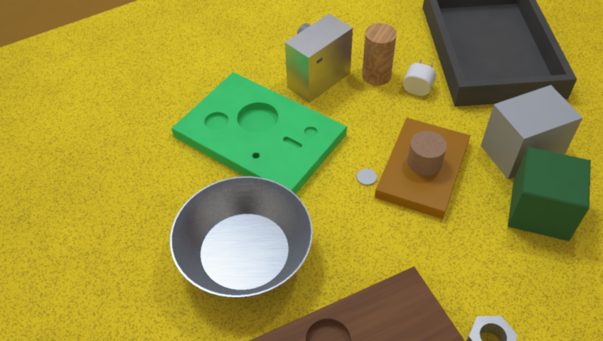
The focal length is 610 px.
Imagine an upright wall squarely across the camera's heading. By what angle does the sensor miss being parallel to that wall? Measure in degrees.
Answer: 51
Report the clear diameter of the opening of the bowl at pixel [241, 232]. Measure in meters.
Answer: 0.114
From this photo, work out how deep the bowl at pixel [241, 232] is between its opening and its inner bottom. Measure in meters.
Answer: 0.028
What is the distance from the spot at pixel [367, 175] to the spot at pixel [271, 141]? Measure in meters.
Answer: 0.098
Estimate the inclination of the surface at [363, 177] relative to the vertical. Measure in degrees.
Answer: 90
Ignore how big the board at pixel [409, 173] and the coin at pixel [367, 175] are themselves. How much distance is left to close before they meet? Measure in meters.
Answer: 0.005
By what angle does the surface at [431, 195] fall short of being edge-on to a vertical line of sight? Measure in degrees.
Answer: 90
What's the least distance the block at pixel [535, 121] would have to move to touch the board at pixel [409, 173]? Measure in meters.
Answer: 0.012
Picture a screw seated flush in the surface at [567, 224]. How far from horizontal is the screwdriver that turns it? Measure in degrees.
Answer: 0
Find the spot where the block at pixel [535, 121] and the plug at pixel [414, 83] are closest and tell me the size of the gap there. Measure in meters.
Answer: 0.079
